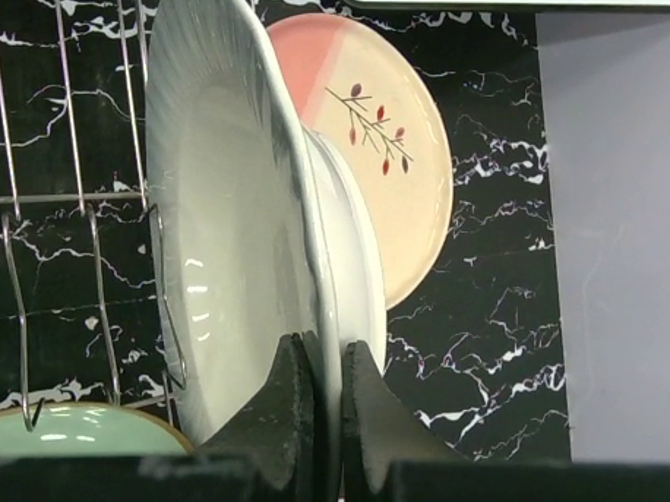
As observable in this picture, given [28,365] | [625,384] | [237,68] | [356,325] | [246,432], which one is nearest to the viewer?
[246,432]

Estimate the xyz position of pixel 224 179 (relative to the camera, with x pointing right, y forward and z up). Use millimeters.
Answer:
(-40, 211, 26)

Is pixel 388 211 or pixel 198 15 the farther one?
pixel 388 211

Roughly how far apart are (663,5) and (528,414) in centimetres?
36.2

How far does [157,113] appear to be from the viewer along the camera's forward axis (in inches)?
8.54

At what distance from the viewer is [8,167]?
0.287 metres

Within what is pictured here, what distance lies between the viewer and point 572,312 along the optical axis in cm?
56.6

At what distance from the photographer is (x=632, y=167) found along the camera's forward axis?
50.7 cm

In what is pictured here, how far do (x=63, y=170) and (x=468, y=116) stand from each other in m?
0.336

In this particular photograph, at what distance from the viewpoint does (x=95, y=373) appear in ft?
1.002

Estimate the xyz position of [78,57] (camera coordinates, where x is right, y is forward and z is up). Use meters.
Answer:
(-0.138, 0.310, 0.103)

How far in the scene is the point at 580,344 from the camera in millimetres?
563

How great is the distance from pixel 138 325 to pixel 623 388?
44.4 cm

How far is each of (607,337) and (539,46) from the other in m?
0.291

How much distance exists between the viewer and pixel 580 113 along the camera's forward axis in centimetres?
54.2

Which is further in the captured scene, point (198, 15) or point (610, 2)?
point (610, 2)

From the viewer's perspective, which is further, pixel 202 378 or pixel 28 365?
pixel 28 365

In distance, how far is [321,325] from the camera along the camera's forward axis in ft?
0.373

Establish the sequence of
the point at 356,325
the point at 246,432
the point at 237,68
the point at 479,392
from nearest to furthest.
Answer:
the point at 246,432 → the point at 356,325 → the point at 237,68 → the point at 479,392

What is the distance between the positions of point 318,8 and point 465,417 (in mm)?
344

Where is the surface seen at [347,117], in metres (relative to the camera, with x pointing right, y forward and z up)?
(0.009, 0.410, 0.094)

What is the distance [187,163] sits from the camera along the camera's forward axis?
0.725ft

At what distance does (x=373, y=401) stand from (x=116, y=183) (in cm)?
26.3
